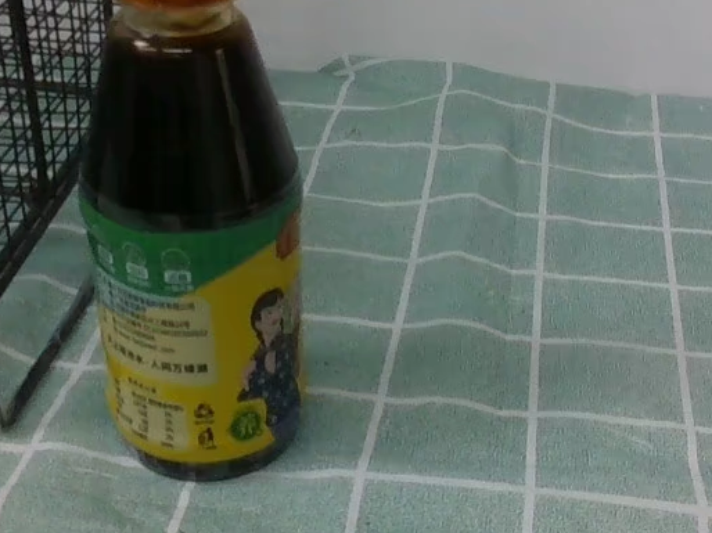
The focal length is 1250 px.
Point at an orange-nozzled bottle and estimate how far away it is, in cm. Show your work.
Location: (196, 182)
Edges: (87, 145), (293, 142)
Span in the image = √((293 - 87)² + (145 - 142)²) = 206 px
Actual span ≈ 5.1 cm
Distance from the camera = focal length · actual span / span in the image = 1250 · 5.1 / 206 = 30.9 cm
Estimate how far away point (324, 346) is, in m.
0.417
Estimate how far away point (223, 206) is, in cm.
30.9
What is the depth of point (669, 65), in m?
0.569
